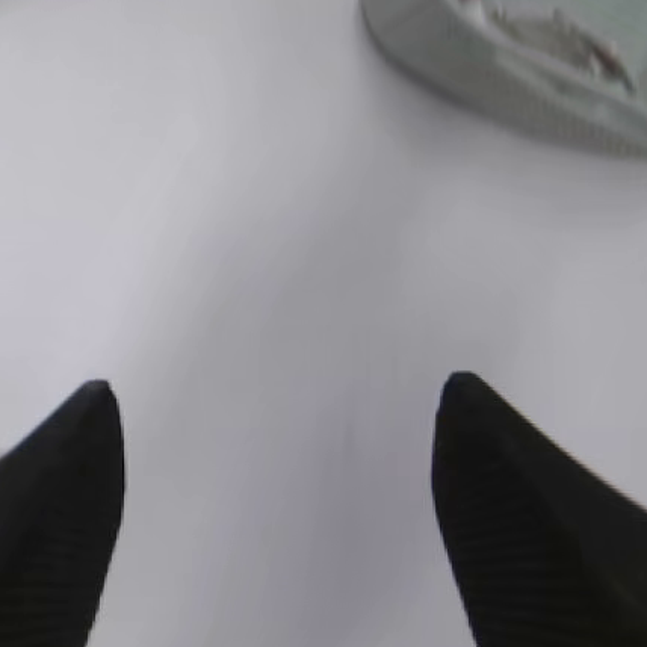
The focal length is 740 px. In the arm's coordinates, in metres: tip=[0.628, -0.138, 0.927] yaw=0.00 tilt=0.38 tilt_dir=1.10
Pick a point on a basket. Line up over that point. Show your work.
Basket: at (516, 82)
Going straight down, the gripper lands at: (202, 316)
Offset right in the image: about 0.091 m
Offset up in the image: about 0.076 m
Image right, in the arm's axes = (cos(yaw), sin(yaw)) = (cos(0.00), sin(0.00)) = (1.000, 0.000)
Image up, in the arm's axes = (-sin(yaw), cos(yaw)) = (0.000, 1.000)
Move = offset right * image right + offset up * image up = 0.091 * (1.000, 0.000) + 0.076 * (0.000, 1.000) = (0.091, 0.076) m
Goal = tip + move = (0.628, -0.138) + (0.091, 0.076) = (0.719, -0.062) m
Length of the move = sqrt(0.091^2 + 0.076^2) = 0.119 m
Already lined up (within 0.02 m)? 0.119 >= 0.02, so no
